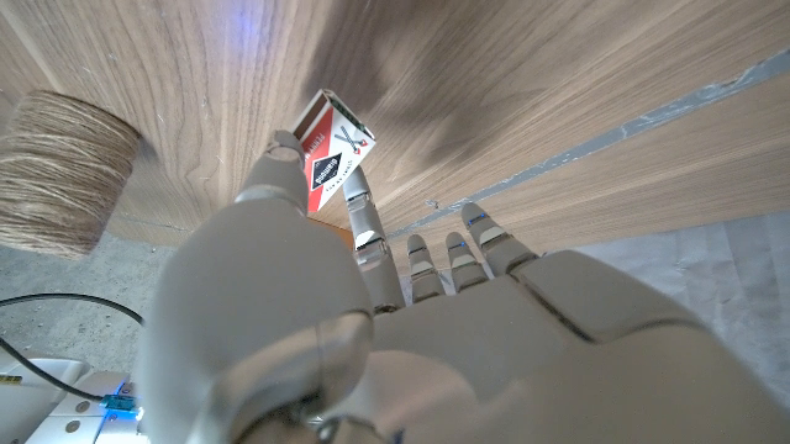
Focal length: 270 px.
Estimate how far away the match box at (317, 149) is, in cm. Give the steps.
Actual span: about 3.2 cm
Edge pixels: (295, 131), (349, 174)
Apparent span = sqrt((349 - 295)^2 + (174 - 131)^2) = 69 px
Depth = focal length * actual span / apparent span = 270 * 3.2 / 69 = 12.5 cm
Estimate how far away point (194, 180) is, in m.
0.326
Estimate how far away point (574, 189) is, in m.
0.278
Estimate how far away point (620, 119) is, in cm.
18.7
